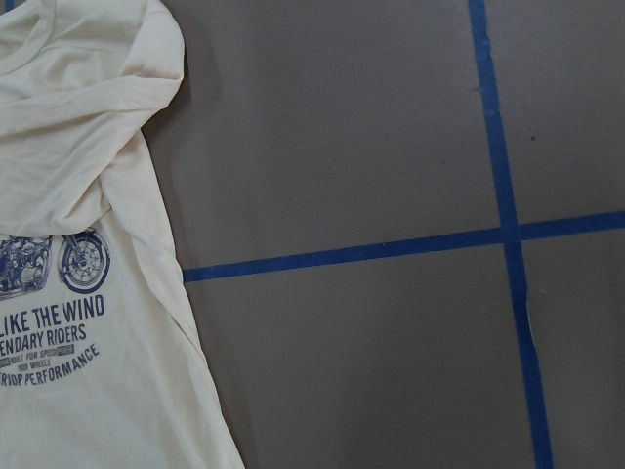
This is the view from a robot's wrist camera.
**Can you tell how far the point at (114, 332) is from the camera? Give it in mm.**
358 millimetres

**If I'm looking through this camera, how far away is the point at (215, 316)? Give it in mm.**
335 millimetres

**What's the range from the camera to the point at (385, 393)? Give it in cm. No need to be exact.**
30 centimetres

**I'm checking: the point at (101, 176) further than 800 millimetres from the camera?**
no

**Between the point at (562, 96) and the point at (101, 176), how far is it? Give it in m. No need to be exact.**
0.33 metres

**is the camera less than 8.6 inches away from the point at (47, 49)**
no

